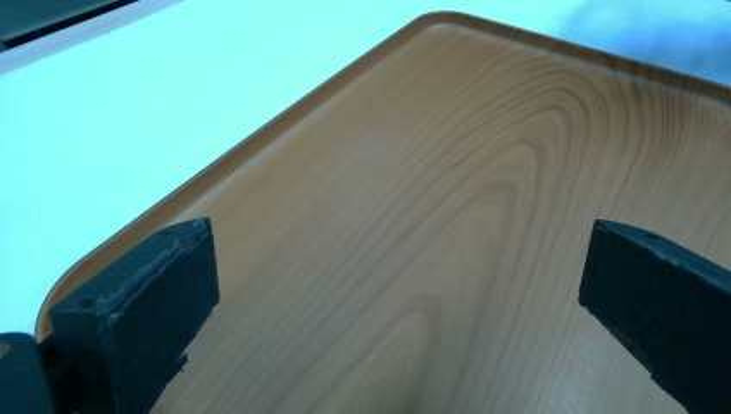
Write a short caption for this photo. Gripper over an empty wood-grain tray
Which object, the spot at pixel x=250, y=159 or the spot at pixel x=714, y=273, has more distance to the camera? Answer in a sentence. Of the spot at pixel x=250, y=159 and the spot at pixel x=714, y=273, the more distant from the viewpoint is the spot at pixel x=250, y=159.
is the spot at pixel x=416, y=395 behind the tray at x=449, y=199 depth-wise No
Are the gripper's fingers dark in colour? Yes, both fingers are dark.
How far back from the lens is the spot at pixel x=443, y=54? Answer in a sentence. The spot at pixel x=443, y=54 is at a depth of 31.3 cm.
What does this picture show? It shows a brown wood-patterned tray with rounded corners on a pale surface, seen between the two dark fingers of a gripper.
